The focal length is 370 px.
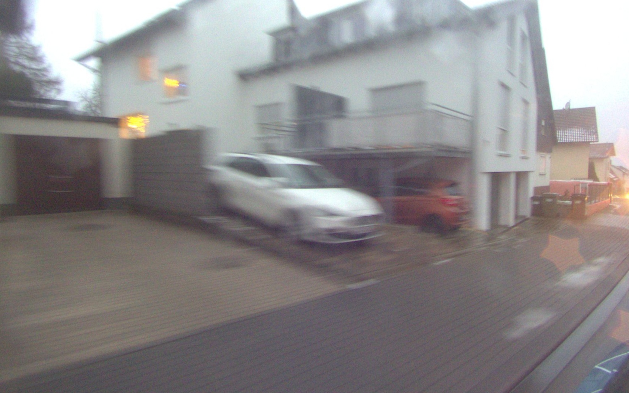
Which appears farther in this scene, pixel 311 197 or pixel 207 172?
pixel 207 172

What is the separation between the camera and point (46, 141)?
10.3 meters

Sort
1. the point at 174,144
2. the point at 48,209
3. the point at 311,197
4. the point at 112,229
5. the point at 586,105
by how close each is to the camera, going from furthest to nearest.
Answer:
1. the point at 586,105
2. the point at 48,209
3. the point at 174,144
4. the point at 112,229
5. the point at 311,197

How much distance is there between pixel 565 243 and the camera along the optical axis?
9.35 metres

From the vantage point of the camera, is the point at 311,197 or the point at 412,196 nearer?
the point at 311,197

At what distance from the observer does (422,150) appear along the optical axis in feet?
28.2

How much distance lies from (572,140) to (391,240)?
146 ft

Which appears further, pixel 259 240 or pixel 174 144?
pixel 174 144

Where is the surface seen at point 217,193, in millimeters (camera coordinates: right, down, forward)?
(-2280, -76, 8649)

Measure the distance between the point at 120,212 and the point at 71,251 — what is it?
15.7 ft

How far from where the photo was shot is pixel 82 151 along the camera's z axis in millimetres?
10889

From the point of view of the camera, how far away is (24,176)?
1003 centimetres

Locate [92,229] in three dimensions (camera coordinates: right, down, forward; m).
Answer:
(-4.87, 0.70, 8.05)

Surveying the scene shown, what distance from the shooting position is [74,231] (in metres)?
7.78

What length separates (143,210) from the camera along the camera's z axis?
10629mm

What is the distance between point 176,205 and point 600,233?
12917 millimetres

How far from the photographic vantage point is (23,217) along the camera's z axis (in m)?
9.54

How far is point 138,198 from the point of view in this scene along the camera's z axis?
11.2m

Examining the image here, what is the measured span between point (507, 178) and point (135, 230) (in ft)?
41.8

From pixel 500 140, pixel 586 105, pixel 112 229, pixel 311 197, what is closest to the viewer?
pixel 311 197

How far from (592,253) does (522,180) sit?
31.3ft

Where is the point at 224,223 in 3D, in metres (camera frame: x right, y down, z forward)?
(-1.87, 0.54, 7.61)

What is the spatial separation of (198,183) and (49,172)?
516cm
